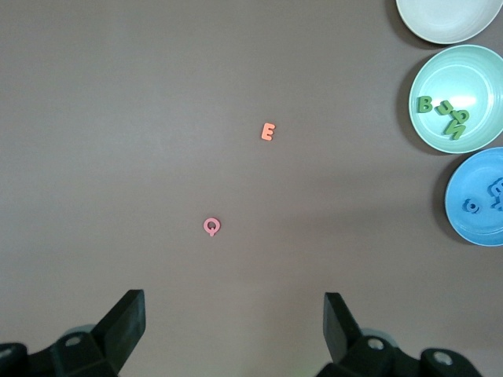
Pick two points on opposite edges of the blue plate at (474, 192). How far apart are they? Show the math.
Physical span ≈ 17.6 cm
Edges: (473, 155), (473, 243)
Span in pixels = 243 − 155 = 88 px
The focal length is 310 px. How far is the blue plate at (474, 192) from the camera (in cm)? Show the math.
Distance from the camera = focal length × physical span ÷ span in pixels = 310 × 17.6 ÷ 88 = 62.0 cm
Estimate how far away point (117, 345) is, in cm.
12.2
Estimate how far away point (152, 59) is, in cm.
58.8
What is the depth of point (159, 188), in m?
0.62
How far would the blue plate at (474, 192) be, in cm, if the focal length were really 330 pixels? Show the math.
Distance from the camera = focal length × physical span ÷ span in pixels = 330 × 17.6 ÷ 88 = 66.0 cm
